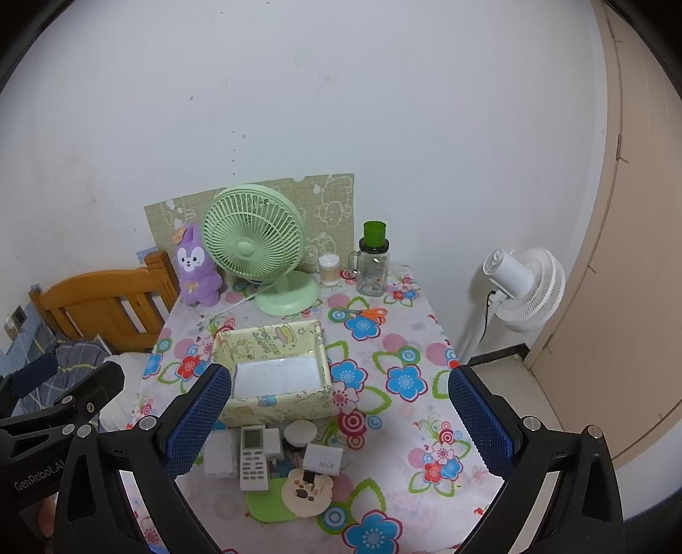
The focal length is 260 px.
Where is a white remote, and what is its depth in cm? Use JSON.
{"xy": [254, 474], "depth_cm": 31.1}
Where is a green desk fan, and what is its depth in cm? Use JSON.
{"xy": [252, 229], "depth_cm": 44.1}
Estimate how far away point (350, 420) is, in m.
0.412
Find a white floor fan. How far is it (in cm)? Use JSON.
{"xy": [529, 279], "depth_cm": 64.9}
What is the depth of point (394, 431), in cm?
39.1
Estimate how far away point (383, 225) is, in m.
0.585
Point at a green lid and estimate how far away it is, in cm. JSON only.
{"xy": [375, 229], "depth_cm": 57.1}
